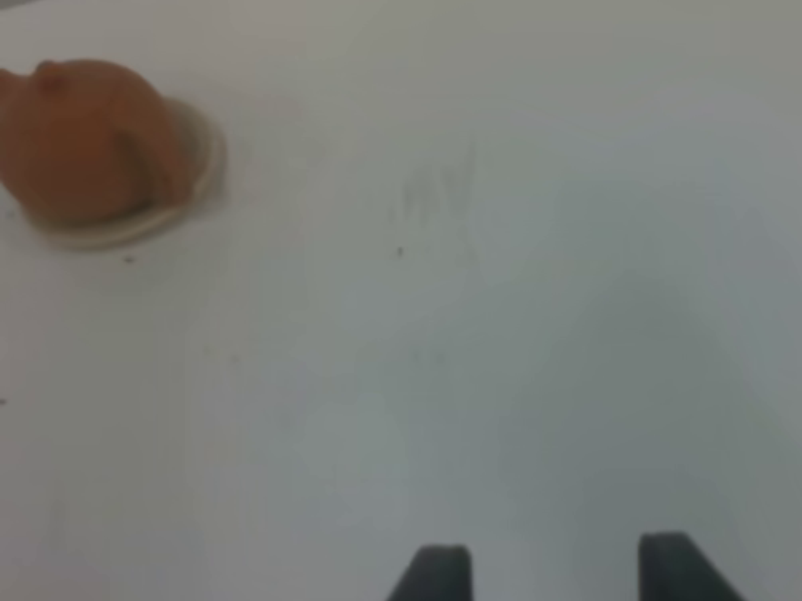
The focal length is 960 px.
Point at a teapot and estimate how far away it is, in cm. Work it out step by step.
Location: (88, 153)
Endpoints: (96, 61), (96, 223)
Apparent size = 223 - 61 = 162 px
True size ≈ 8.2 cm
Distance from the camera = focal length · true size / apparent size = 960 · 8.2 / 162 = 48.6 cm
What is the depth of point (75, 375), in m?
0.47
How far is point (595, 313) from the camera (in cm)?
43.9
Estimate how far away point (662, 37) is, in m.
0.55
